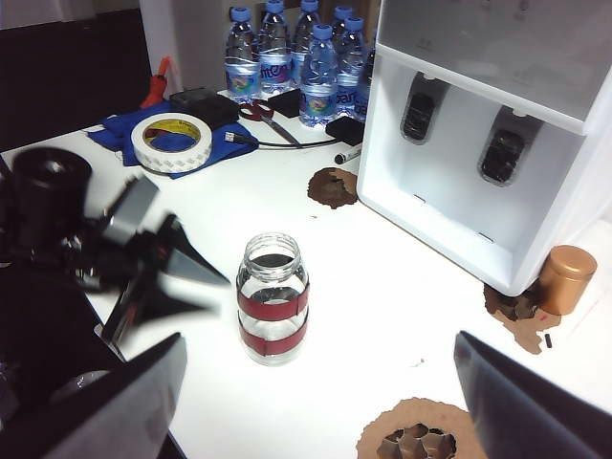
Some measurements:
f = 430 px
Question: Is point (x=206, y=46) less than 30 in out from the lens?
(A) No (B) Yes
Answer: (A)

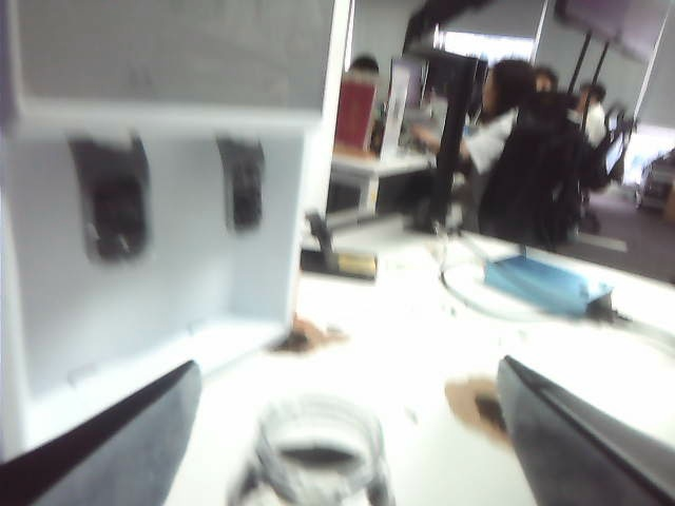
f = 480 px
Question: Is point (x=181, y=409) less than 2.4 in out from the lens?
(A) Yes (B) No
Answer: (B)

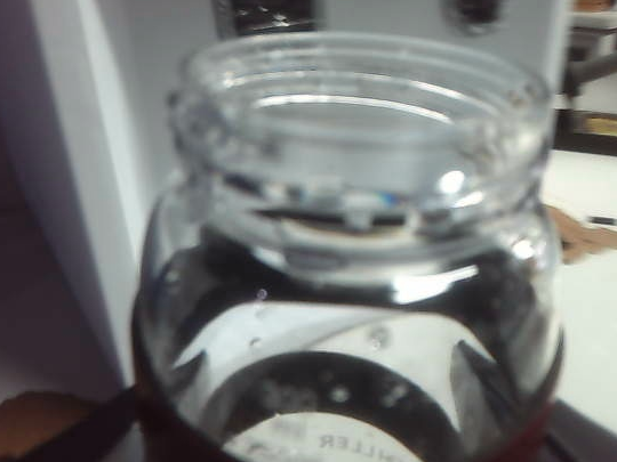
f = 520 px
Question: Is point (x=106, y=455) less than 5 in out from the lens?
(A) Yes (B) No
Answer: (A)

